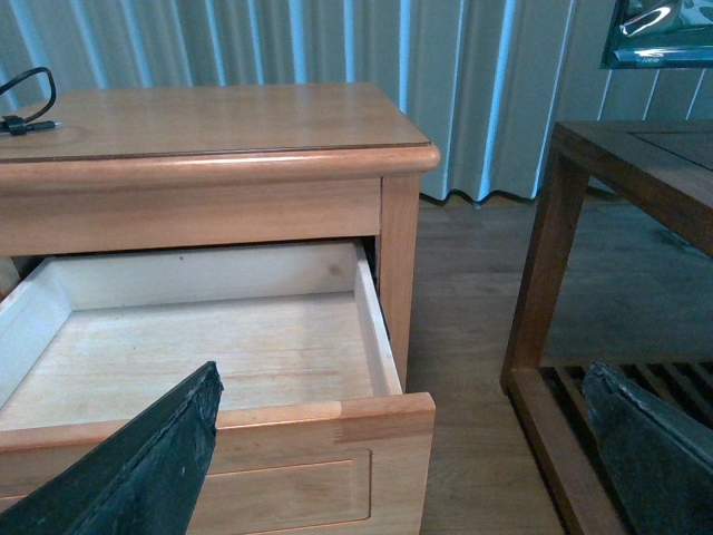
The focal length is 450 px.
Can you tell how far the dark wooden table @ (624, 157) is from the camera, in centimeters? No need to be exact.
Its depth is about 44 centimeters.
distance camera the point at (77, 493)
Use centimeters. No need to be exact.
Around 6 centimeters.
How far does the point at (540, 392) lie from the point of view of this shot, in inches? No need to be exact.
29 inches, roughly.
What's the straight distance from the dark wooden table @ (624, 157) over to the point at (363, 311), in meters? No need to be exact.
It's about 0.30 meters.
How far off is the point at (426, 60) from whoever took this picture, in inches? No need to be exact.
The point at (426, 60) sits about 53 inches away.
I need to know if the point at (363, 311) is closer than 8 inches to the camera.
No.
